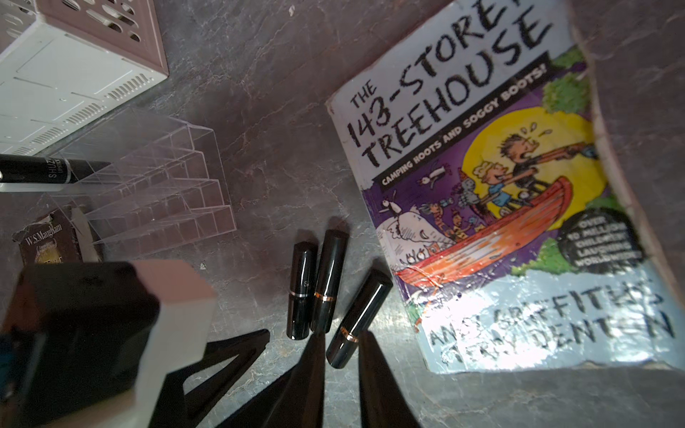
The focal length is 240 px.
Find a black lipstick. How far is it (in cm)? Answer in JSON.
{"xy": [372, 295], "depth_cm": 17.9}
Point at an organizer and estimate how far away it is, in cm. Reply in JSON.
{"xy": [153, 202], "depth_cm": 26.9}
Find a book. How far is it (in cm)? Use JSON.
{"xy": [529, 275], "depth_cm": 13.4}
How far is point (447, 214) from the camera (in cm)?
14.9
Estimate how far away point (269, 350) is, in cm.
23.6
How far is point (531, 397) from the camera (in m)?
0.166
